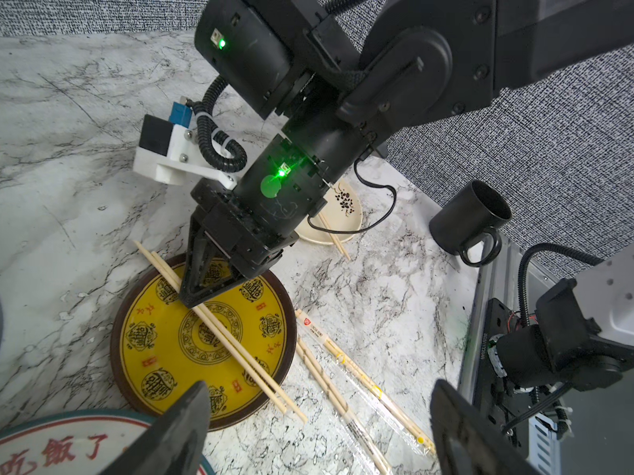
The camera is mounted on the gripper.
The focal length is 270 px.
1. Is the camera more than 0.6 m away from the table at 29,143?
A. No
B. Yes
A
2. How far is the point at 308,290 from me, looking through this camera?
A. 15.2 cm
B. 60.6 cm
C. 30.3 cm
C
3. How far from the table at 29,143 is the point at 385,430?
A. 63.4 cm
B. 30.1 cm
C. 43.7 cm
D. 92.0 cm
C
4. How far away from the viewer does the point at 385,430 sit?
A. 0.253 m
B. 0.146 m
A
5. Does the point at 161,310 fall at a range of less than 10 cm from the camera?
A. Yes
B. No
B
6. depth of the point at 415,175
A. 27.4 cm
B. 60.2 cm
B
